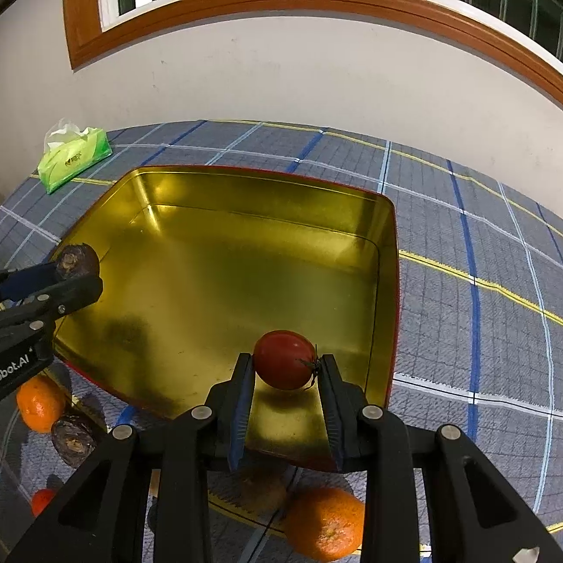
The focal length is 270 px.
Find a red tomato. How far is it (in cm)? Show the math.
Position in the image: (283, 356)
Endpoints: (253, 350), (314, 369)
Apparent size = sqrt((314 - 253)^2 + (369 - 350)^2) = 64 px
Physical size: about 2.8 cm
Distance from the camera = focal length * physical size / apparent size = 270 * 2.8 / 64 = 11.8 cm
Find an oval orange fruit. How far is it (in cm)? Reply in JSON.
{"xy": [335, 509], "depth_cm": 8.7}
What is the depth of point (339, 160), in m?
0.299
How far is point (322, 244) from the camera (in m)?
0.210
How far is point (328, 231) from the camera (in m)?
0.214
